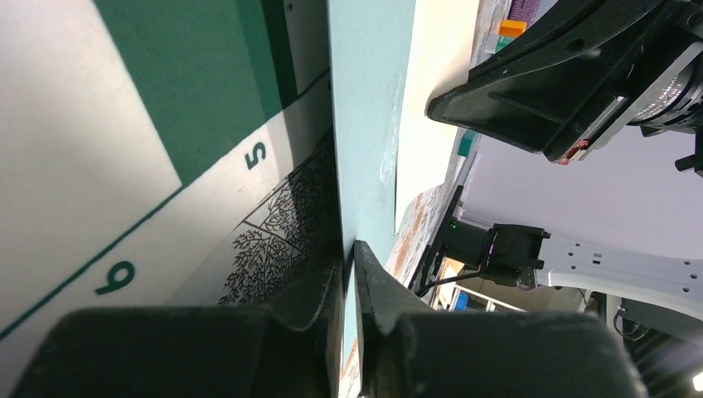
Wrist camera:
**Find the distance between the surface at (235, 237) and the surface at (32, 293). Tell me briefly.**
0.042 m

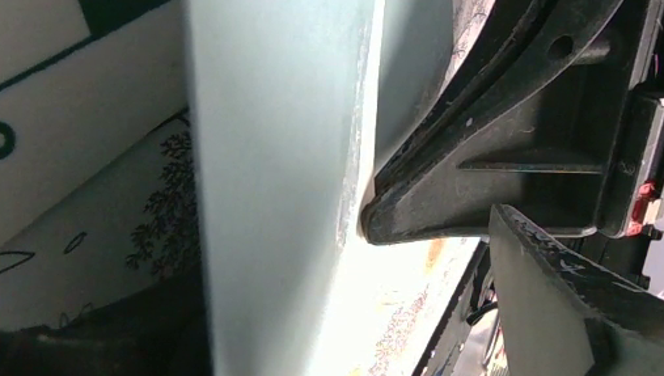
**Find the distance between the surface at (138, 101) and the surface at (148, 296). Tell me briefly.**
0.030 m

